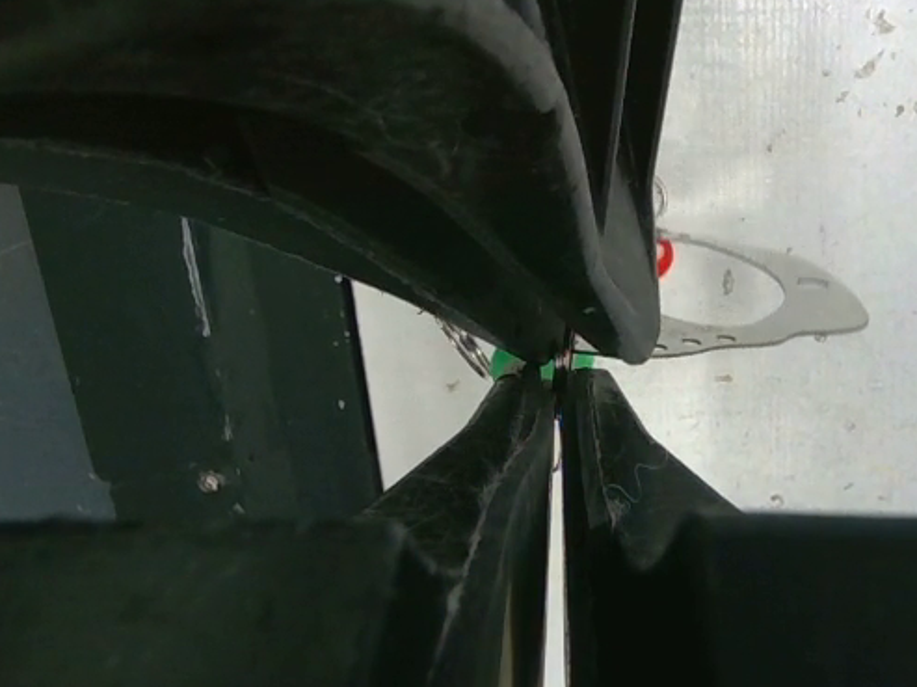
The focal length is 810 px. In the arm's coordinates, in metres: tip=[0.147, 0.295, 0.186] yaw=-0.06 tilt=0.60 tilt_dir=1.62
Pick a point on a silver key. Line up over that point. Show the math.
Silver key: pixel (767, 306)
Going straight down, the gripper lands at: (598, 198)
Offset right in the picture ≈ 0.070 m
Offset up in the picture ≈ -0.043 m
Picture right, in the arm's axes = (cos(yaw), sin(yaw)) = (cos(-0.06), sin(-0.06)) = (0.998, -0.060)
Picture up, in the arm's axes = (-sin(yaw), cos(yaw)) = (0.060, 0.998)
Move = offset right * picture right + offset up * picture up = 0.070 * (0.998, -0.060) + (-0.043) * (0.060, 0.998) = (0.067, -0.047) m
Target = tip + move = (0.147, 0.295) + (0.067, -0.047) = (0.214, 0.248) m
Distance to move = sqrt(0.067^2 + (-0.047)^2) = 0.082 m
Lined up before the move (within 0.02 m)? 0.082 >= 0.02, so no
